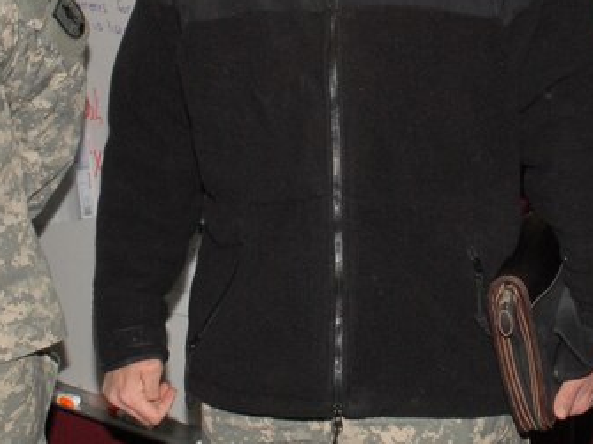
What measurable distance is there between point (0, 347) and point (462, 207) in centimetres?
78

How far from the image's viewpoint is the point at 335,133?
1.90 m

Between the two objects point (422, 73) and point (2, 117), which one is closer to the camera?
point (422, 73)

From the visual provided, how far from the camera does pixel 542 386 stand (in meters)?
1.92

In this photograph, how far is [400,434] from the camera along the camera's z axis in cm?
194

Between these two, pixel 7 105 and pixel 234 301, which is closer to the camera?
pixel 234 301

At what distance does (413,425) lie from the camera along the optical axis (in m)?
1.94

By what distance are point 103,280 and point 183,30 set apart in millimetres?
372

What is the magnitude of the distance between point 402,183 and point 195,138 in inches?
11.8

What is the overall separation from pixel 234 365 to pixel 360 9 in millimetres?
487

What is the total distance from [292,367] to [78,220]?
109 centimetres

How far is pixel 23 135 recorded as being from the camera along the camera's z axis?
7.87 ft

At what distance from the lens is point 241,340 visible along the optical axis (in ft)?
6.42

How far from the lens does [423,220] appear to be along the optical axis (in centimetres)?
191

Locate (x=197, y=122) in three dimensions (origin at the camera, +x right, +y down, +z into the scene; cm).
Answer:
(-13, -13, 200)

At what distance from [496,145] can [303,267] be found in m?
0.29

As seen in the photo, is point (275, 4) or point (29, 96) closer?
point (275, 4)

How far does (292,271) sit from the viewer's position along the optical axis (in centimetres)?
192

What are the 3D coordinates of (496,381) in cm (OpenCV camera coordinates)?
(26, 20, 196)

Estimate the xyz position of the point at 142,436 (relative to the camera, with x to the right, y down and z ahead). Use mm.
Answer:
(-288, 398, 2835)

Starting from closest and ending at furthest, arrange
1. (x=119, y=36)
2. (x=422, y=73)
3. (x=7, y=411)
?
1. (x=422, y=73)
2. (x=7, y=411)
3. (x=119, y=36)

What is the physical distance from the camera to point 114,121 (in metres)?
2.09

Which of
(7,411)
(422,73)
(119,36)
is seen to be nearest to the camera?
(422,73)
